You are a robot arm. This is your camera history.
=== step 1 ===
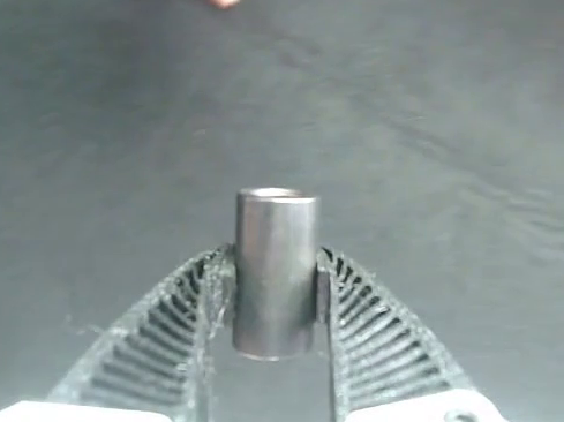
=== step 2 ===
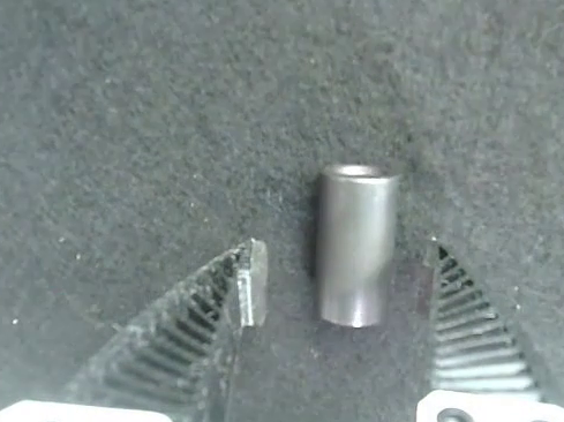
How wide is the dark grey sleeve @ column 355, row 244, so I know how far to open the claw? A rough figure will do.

2 cm or so.

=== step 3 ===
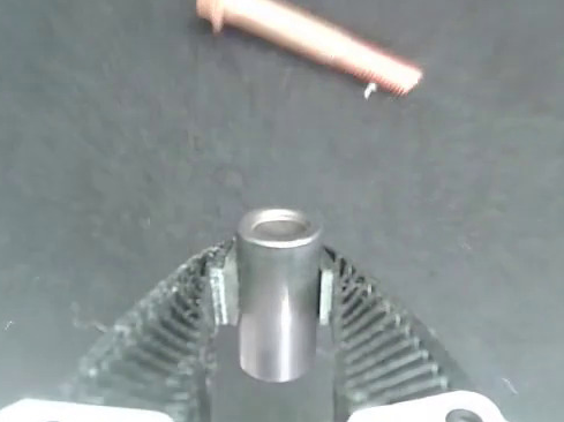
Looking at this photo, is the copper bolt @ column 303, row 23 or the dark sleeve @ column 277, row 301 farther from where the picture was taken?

The copper bolt is deeper.

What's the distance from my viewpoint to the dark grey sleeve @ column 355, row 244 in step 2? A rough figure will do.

Depth: 13 cm.

